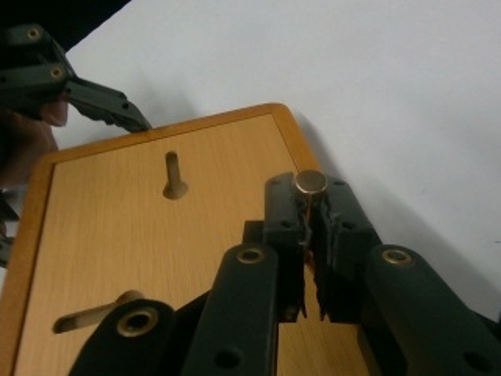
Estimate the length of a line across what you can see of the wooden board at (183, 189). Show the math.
Physical span ≈ 12.9 cm
Endpoints: (2, 297), (294, 124)
Span in pixels = √((294 − 2)² + (297 − 124)²) = 339 px
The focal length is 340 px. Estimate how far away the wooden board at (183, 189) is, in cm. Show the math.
Depth = focal length × physical span ÷ span in pixels = 340 × 12.9 ÷ 339 = 12.9 cm
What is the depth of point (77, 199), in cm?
14.0
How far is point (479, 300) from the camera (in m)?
0.108
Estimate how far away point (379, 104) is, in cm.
16.6
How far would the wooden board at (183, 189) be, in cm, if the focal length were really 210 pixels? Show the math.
Depth = focal length × physical span ÷ span in pixels = 210 × 12.9 ÷ 339 = 8.0 cm
